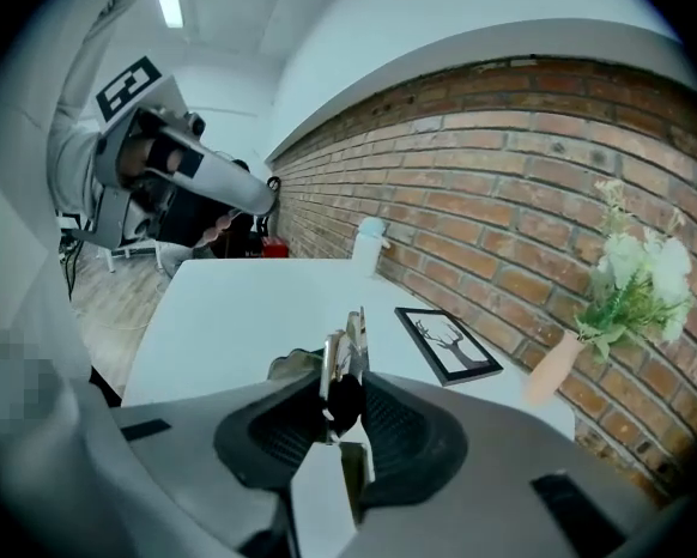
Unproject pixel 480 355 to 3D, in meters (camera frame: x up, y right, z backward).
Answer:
(-0.145, 0.253, -0.286)

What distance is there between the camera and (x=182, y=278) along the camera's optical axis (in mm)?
327

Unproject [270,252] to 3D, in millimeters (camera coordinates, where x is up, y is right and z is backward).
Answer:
(243, -705, -1544)

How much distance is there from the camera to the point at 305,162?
1191mm

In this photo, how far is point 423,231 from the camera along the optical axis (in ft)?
1.565

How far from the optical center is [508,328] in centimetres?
30.3

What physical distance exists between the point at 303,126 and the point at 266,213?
1234 mm

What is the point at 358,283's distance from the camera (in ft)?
1.687

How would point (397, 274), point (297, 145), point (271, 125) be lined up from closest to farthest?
point (397, 274) → point (297, 145) → point (271, 125)

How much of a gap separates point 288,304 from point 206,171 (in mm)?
279

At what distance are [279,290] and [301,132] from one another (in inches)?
49.59

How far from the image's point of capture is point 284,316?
30.6 cm

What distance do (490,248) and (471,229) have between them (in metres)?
0.064

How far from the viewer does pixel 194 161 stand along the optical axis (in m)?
0.085

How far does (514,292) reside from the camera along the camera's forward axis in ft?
0.965

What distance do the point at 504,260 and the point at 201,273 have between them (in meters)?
0.684

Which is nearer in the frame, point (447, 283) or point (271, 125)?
point (447, 283)

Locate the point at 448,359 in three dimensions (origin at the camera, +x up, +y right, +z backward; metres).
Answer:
(-0.134, 0.166, -0.265)

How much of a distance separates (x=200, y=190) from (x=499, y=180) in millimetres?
497

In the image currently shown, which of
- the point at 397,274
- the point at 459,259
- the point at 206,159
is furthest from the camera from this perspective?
the point at 397,274

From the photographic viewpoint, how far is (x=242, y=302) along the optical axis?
12.33 inches

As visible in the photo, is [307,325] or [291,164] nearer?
[307,325]

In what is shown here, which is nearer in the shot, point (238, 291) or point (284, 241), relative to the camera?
point (238, 291)
